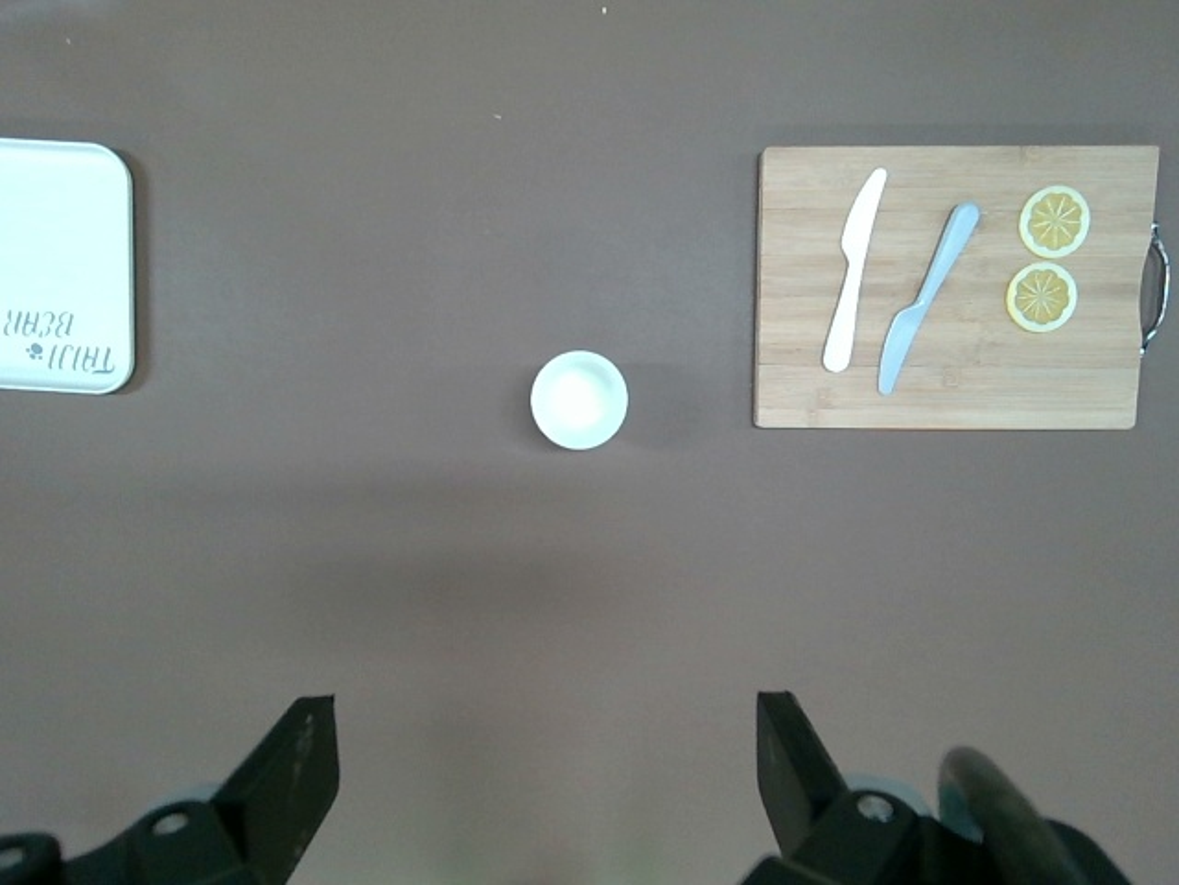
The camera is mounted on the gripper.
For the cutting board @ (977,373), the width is 33 cm.
